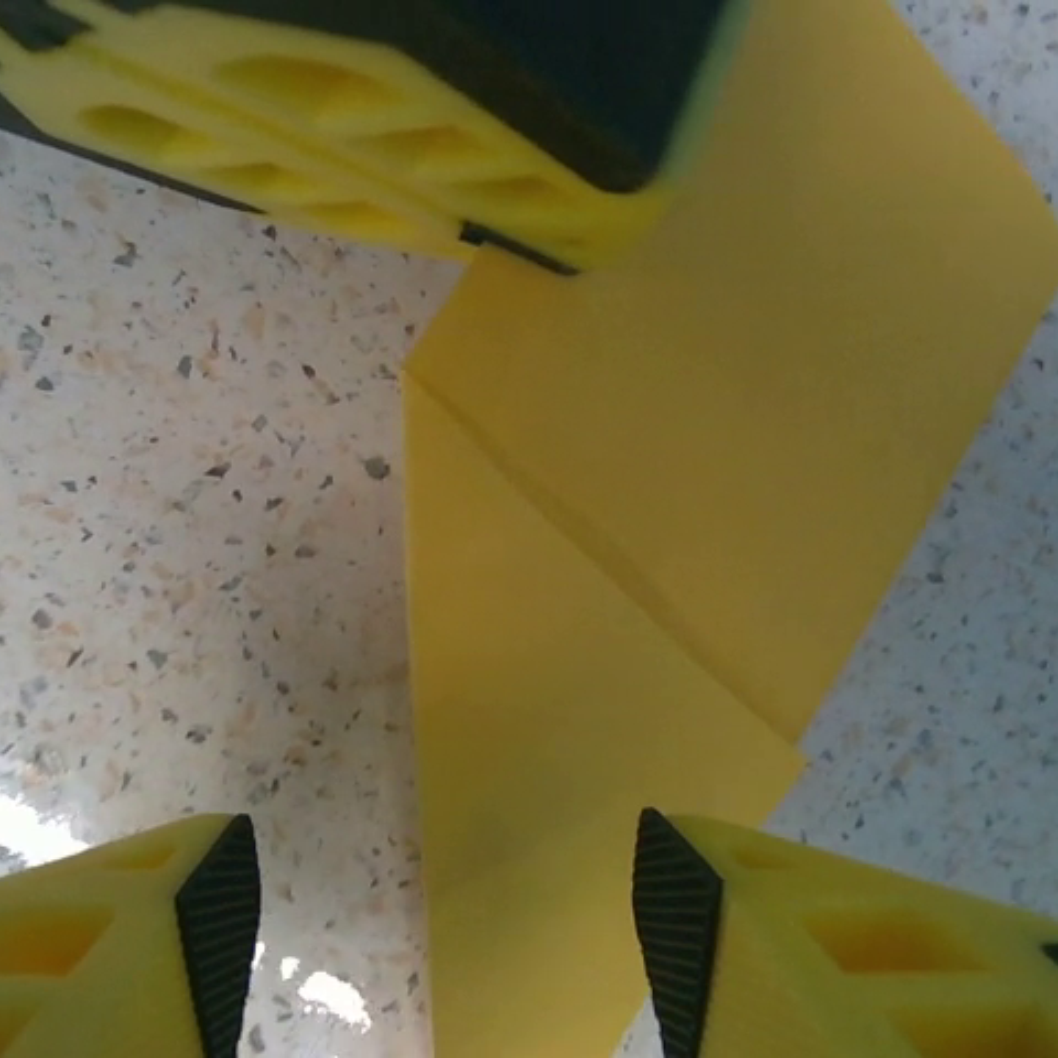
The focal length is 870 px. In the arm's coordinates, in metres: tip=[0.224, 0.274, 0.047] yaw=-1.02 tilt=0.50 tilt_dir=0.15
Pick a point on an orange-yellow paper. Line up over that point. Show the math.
Orange-yellow paper: at (684, 452)
Going straight down, the gripper lands at: (394, 767)
Error right in the picture ≈ 0.044 m
Error up in the picture ≈ 0.047 m
Picture right, in the arm's axes = (cos(yaw), sin(yaw)) = (cos(-1.02), sin(-1.02)) = (0.523, -0.852)
Picture up, in the arm's axes = (-sin(yaw), cos(yaw)) = (0.852, 0.523)
Move = error right · picture right + error up · picture up = 0.044 · (0.523, -0.852) + 0.047 · (0.852, 0.523) = (0.063, -0.013) m
Target = tip + move = (0.224, 0.274) + (0.063, -0.013) = (0.287, 0.261) m
Length of the move = √(0.063² + (-0.013)²) = 0.064 m
Lined up before the move (within 0.02 m)? 0.064 ≥ 0.02, so no
